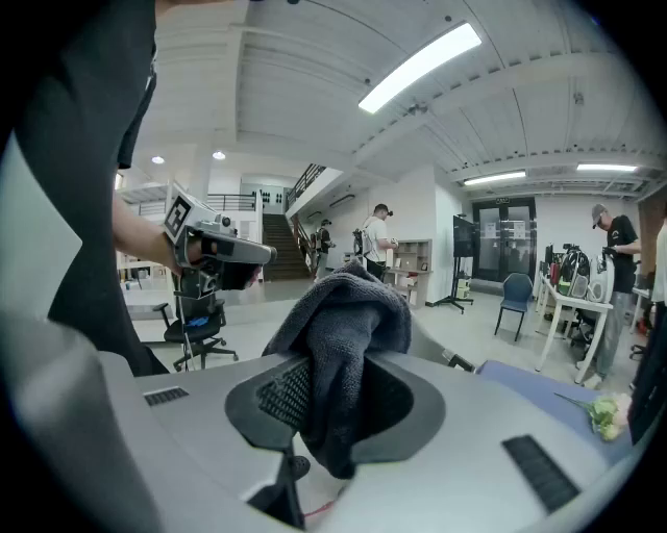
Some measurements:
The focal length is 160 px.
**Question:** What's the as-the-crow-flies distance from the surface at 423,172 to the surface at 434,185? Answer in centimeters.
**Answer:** 43.1 centimeters.

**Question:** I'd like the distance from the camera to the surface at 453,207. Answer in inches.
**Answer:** 125.4 inches.

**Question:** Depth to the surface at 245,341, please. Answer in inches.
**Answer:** 67.9 inches.

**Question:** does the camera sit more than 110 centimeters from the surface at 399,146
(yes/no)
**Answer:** Yes.

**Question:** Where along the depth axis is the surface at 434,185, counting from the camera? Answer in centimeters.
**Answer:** 267.8 centimeters.

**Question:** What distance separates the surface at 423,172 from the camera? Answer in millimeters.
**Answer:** 2823 millimeters.

